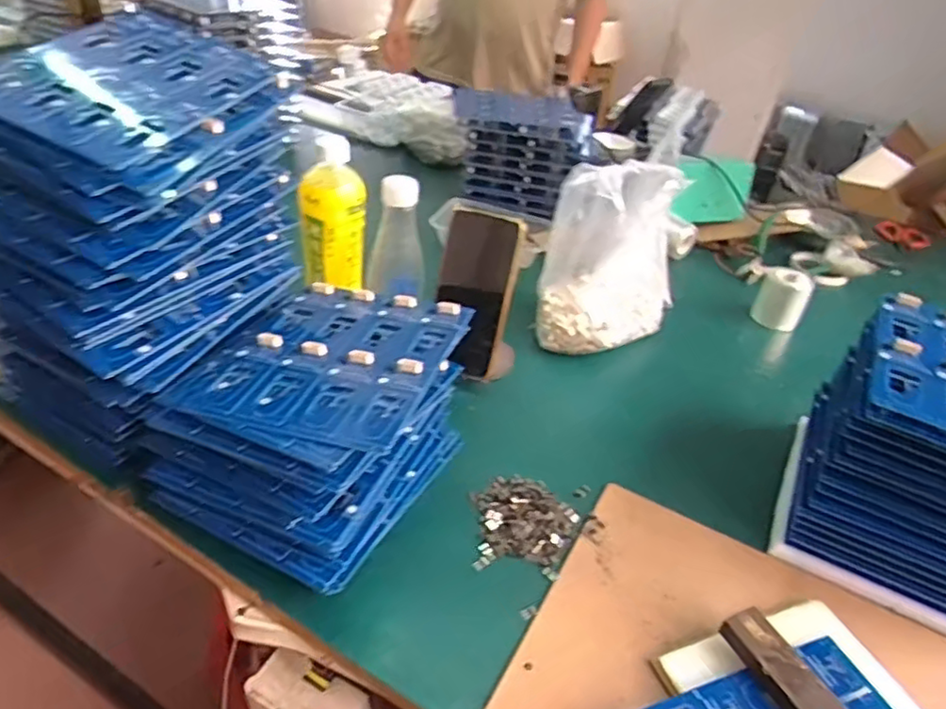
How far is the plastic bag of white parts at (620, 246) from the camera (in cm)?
74.4
